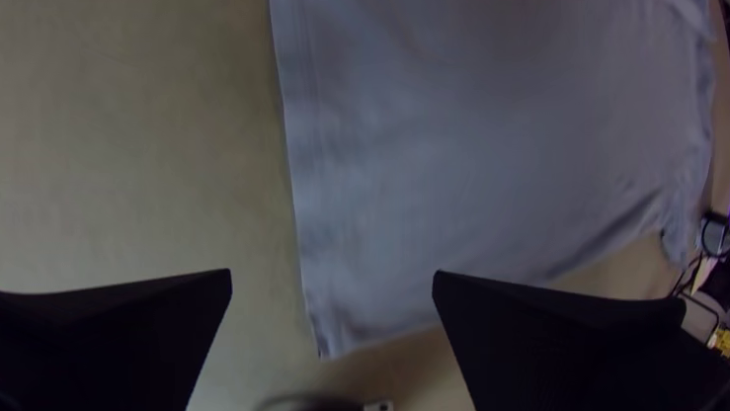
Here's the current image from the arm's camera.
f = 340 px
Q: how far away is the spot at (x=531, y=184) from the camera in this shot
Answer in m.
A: 0.230
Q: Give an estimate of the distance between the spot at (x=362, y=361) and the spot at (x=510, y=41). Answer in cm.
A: 24.9
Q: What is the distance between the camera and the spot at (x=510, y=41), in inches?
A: 8.0
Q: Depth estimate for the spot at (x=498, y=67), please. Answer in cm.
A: 20.4
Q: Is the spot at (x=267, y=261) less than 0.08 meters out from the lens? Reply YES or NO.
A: NO.
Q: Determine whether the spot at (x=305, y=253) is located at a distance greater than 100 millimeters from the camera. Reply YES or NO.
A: YES.
